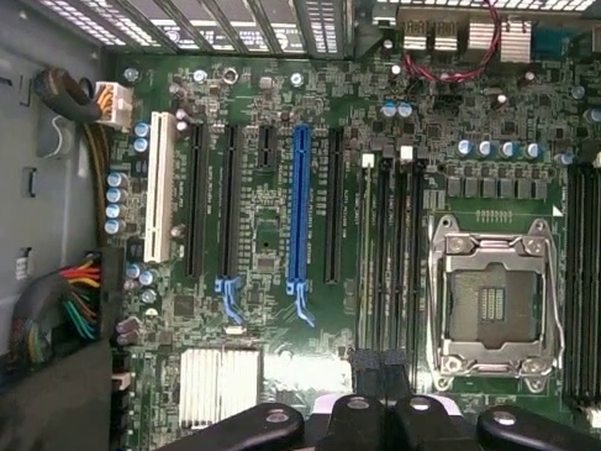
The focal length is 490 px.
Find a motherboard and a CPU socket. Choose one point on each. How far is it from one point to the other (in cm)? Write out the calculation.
Motherboard: pixel (310, 211), depth ≈ 29.2 cm
CPU socket: pixel (494, 325), depth ≈ 28.8 cm
Gap in the image plane ≈ 12.8 cm
Depth gap = 29.2 - 28.8 = 0.4 cm
Straight-line distance = sqrt(gap in the image plane^2 + depth gap^2) = sqrt(12.8^2 + 0.4^2) = 12.8 cm
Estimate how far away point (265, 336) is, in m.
0.288
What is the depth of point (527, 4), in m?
0.254
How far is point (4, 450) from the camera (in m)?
0.184
